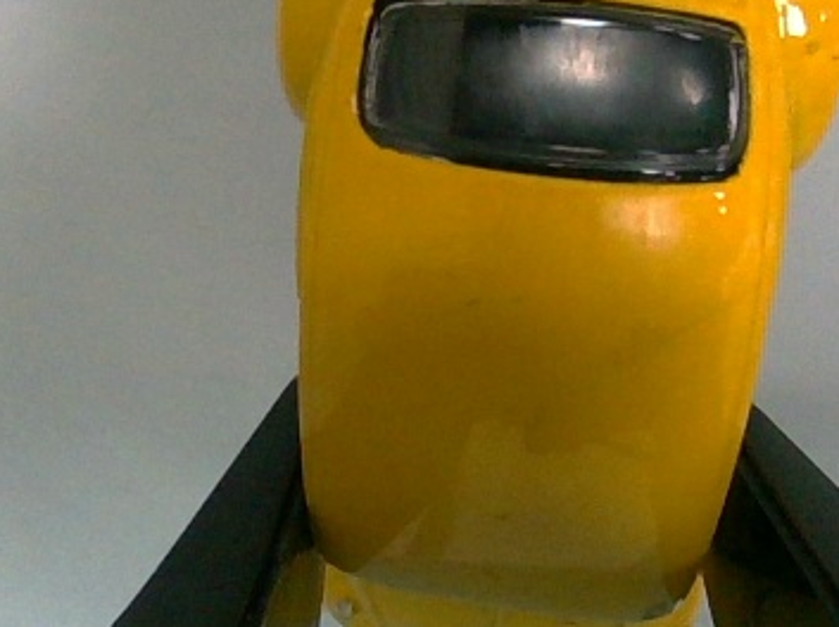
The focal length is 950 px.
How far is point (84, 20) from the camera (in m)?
0.162
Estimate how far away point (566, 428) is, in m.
0.069
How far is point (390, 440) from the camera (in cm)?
7.1
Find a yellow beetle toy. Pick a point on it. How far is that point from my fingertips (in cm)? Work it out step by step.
Where the fingertips would meet: pixel (486, 387), depth ≈ 10.2 cm
Yellow beetle toy: pixel (559, 317), depth ≈ 6.6 cm
Forward = object depth − fingertip depth = 6.6 − 10.2 = -3.6 cm
Right of the fingertips ≈ 0.2 cm
Down from the fingertips ≈ -1.2 cm
Straight-line distance = √(forward² + right² + down²) = √((-3.6)² + 0.2² + (-1.2)²) = 3.8 cm
